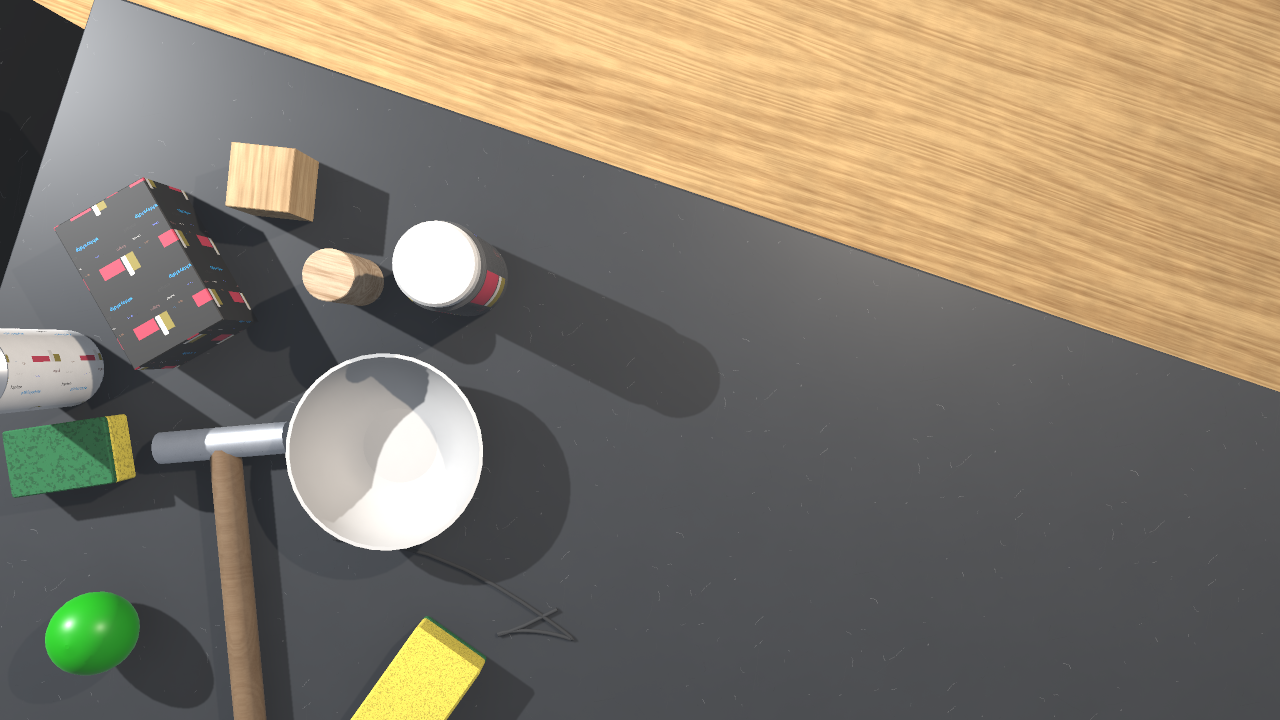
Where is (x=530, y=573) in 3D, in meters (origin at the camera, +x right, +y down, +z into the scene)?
(-0.095, 0.186, 0.755)

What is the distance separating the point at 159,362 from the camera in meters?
0.71

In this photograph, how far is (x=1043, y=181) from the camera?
146.3 centimetres

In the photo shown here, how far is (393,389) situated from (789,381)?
0.34 meters

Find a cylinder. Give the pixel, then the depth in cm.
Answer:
[342,278], 67.4 cm

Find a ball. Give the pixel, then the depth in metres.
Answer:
[92,633], 0.695 metres

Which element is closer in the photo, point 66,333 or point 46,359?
point 46,359

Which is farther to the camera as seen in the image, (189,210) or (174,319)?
(189,210)

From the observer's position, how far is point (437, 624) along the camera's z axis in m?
0.75

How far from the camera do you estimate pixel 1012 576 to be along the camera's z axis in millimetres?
754

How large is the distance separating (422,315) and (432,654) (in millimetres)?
285

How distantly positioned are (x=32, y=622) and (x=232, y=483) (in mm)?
225

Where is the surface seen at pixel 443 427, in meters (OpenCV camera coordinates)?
(-0.169, 0.058, 0.748)

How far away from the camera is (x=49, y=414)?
0.75 m

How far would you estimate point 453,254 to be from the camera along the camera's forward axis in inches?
24.44

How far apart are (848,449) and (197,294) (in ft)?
1.81

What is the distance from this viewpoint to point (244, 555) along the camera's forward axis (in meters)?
0.74

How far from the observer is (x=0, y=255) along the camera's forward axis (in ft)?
3.50
